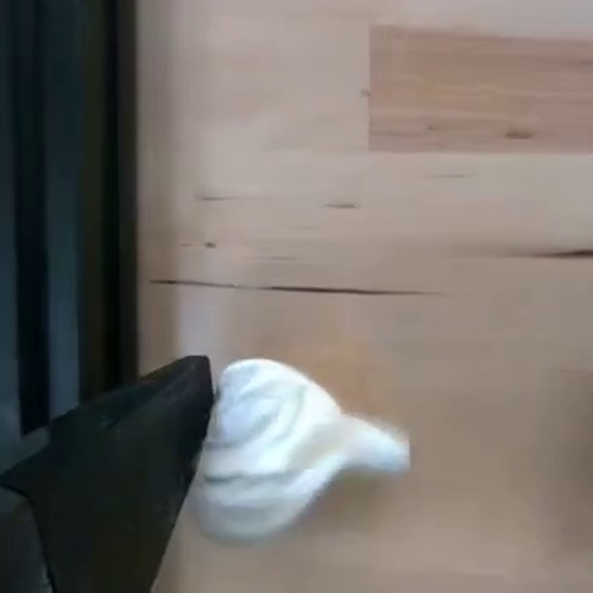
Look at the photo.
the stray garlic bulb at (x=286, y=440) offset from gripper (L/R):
2.7 cm to the left
